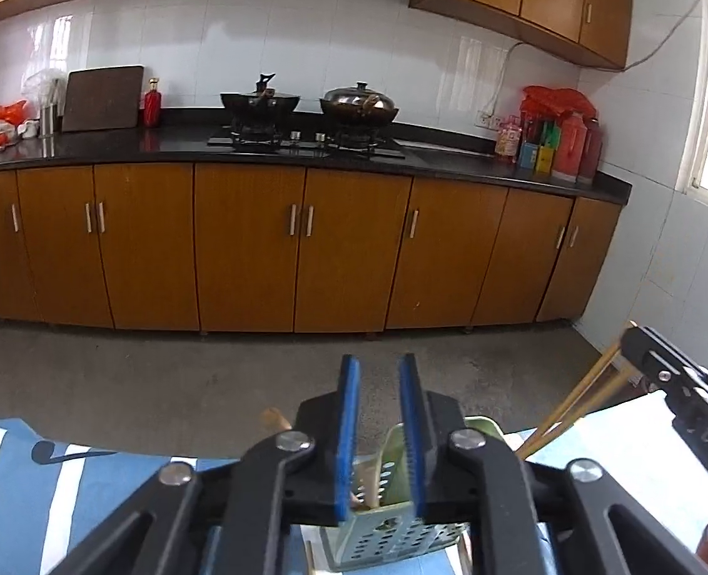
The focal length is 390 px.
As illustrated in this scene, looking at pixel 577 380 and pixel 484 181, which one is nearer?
pixel 484 181

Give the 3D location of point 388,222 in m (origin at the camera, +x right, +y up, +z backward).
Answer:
(0.123, 0.232, -1.361)

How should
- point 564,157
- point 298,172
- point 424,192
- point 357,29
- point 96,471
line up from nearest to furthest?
point 96,471 < point 298,172 < point 424,192 < point 357,29 < point 564,157

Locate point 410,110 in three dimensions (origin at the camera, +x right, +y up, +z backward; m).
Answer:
(0.265, 0.854, -1.700)

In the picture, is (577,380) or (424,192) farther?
(577,380)

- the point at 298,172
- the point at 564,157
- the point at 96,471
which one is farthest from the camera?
the point at 564,157

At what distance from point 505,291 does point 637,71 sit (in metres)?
1.37

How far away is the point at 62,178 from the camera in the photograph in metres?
1.01

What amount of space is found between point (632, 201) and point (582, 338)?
79.6 cm

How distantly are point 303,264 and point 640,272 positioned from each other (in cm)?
155.2

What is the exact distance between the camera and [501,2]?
1.18m

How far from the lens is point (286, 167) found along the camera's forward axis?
46.82 inches

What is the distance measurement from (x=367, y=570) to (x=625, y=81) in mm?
2220

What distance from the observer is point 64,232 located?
1.10 metres

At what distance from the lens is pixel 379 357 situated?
1.54 m

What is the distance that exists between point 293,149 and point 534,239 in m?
1.06

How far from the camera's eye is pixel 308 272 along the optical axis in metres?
1.40

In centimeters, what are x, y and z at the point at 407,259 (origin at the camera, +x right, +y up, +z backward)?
(20.4, 10.9, -145.7)

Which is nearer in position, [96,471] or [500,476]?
[500,476]

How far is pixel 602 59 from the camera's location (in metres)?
1.38

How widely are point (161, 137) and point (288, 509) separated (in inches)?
59.48

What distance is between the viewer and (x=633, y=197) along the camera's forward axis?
1482 mm

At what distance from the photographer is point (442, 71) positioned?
1.63 metres
